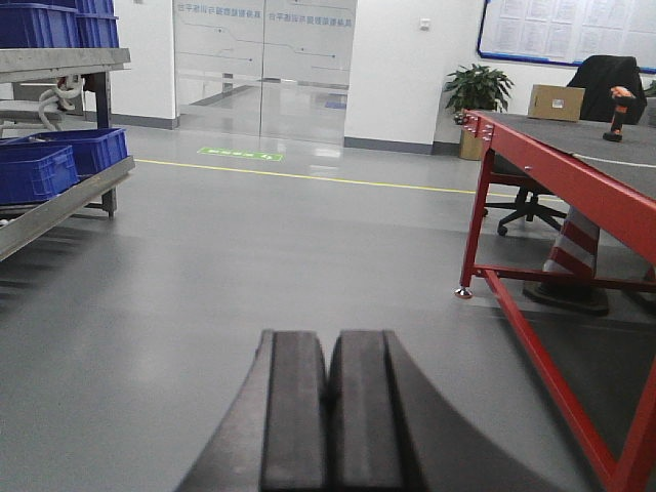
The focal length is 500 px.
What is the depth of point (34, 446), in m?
1.283
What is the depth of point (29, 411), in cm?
139.6
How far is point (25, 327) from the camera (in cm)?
176.4
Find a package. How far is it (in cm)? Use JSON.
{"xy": [551, 101], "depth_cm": 236.3}
